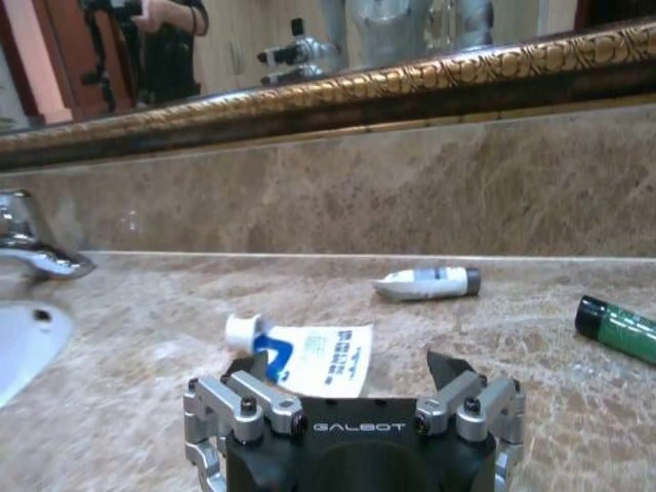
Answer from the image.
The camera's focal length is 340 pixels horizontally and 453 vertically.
<question>distance the small white tube at (425, 281) and the green tube at (615, 325)
I need it in cm. Tell me briefly.</question>
<answer>Approximately 15.3 centimetres.</answer>
<question>distance camera the small white tube at (425, 281)
I need it in cm. Tell me briefly.</question>
<answer>34.6 centimetres from the camera.</answer>
<question>How long is the small white tube at (425, 281) in actual size? I need it in cm. Tell me briefly.</question>
<answer>10.8 centimetres end to end.</answer>
